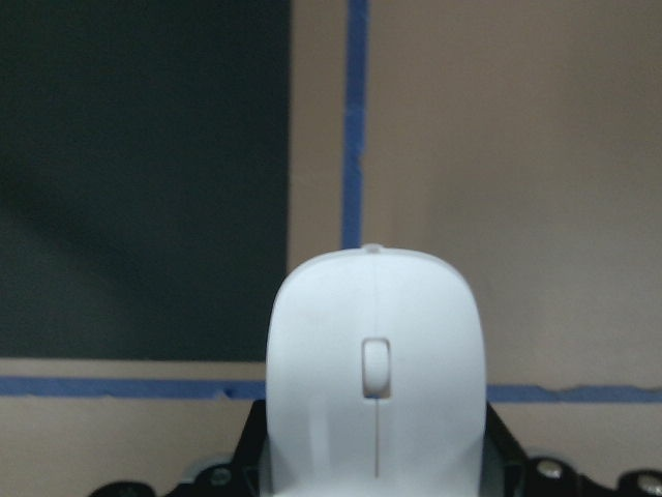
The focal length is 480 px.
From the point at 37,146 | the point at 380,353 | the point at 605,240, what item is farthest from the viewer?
the point at 605,240

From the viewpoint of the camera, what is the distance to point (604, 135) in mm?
239

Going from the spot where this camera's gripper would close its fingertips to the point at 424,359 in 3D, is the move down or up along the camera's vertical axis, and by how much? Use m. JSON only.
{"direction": "up", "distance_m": 0.031}

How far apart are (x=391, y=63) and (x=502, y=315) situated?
5.32 inches

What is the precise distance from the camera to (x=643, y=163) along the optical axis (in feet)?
0.793

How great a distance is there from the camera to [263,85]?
8.87 inches

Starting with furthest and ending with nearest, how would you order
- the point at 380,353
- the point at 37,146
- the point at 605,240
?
the point at 605,240, the point at 37,146, the point at 380,353

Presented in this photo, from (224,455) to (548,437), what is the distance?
16.6cm

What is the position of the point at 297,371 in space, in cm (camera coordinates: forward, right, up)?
(12.4, -1.0, -3.3)

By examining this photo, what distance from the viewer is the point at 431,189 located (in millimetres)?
235

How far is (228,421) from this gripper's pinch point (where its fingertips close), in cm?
10.6

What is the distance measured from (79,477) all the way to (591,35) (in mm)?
335

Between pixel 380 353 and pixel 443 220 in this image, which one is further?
pixel 443 220

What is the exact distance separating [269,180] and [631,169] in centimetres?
18.2

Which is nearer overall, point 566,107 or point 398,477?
point 398,477

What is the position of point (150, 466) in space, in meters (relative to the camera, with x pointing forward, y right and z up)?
(0.238, -0.093, -0.110)

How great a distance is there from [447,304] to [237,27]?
0.559 ft

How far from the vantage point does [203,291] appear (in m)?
0.231

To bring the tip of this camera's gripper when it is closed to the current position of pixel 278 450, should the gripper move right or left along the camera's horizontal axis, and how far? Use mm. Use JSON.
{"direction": "left", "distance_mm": 26}

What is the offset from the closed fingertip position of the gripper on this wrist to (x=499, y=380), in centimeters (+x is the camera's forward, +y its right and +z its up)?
(8.3, 7.1, -0.9)

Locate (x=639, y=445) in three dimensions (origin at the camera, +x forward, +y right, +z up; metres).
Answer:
(0.251, 0.160, -0.106)

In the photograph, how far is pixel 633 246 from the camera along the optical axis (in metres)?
0.244

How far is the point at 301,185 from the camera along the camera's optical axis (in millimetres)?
230

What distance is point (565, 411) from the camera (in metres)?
0.247

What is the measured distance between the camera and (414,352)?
123 mm

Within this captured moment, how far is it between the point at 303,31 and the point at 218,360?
0.163 metres
